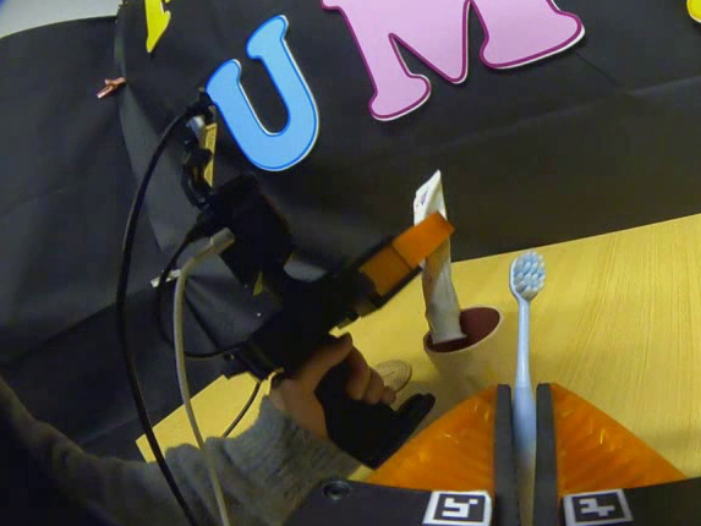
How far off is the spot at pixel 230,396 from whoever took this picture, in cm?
65.6 centimetres.

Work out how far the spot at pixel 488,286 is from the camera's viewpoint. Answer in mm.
563 millimetres.

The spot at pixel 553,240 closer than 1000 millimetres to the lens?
Yes.

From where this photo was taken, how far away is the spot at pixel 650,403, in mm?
205 millimetres.

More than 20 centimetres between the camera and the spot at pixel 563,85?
Yes.

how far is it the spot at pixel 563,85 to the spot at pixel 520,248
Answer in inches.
12.9 inches.

